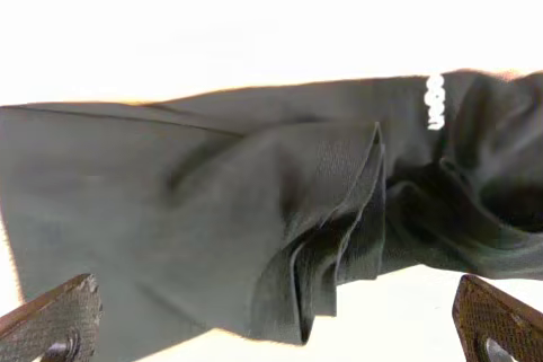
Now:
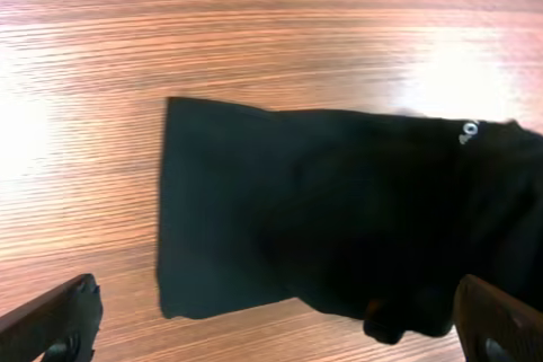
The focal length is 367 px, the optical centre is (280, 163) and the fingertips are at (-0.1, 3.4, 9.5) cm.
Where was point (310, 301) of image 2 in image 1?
[238, 328]
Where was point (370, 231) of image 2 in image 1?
[296, 234]
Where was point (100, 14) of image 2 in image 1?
out of view
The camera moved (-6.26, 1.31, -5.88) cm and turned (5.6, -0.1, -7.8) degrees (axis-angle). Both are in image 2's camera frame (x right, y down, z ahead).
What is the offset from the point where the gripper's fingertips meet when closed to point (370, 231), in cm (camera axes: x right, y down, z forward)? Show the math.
Match in image 1: (296, 234)
Lens distortion: small
With the camera's turn undone = (296, 234) rotated by (-5.6, 0.1, 7.8) degrees = (285, 274)
Disparity in x = 285 - 370 = -85 px
Pixels from centre = 285 - 280 = 5 px
Depth = (focal length * move right - pixels from centre * move ahead) / disparity = (367 * (-6.26) - 5 * (-5.88)) / (-85) = (-2297.42 - (-29.4)) / (-85) = -2268.02 / (-85) = 26.7 cm
Right of the camera = (x - centre x) * depth / focal length = (370 - 280) * 26.7 / 367 = 6.5 cm
Down from the camera = (y - centre y) * depth / focal length = (231 - 163) * 26.7 / 367 = 4.9 cm
From the fingertips = (right, down, depth) - fingertips = (6.5, 4.9, 26.7) - (-0.1, 3.4, 9.5) = (6.6, 1.5, 17.2) cm
Between the fingers? no
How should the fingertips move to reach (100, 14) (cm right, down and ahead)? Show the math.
Match in image 1: out of view, so can't triangulate
Estimated depth: about 21.8 cm
Right of the camera: about -10.8 cm
Down from the camera: about -9.0 cm
From the fingertips = (right, down, depth) - fingertips = (-10.8, -9.0, 21.8) - (-0.1, 3.4, 9.5) = (-10.7, -12.4, 12.3) cm
Between the fingers? no
